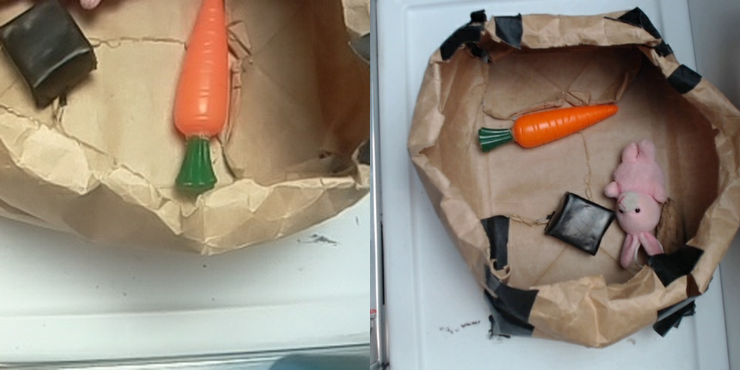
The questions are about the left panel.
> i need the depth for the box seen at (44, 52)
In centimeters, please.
roughly 26.8 cm
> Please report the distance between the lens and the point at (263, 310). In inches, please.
roughly 12.1 in
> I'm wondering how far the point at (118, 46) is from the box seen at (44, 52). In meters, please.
roughly 0.056 m
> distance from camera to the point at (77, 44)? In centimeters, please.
roughly 27.1 cm
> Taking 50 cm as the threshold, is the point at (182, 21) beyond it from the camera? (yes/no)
no
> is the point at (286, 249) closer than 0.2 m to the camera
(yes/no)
no
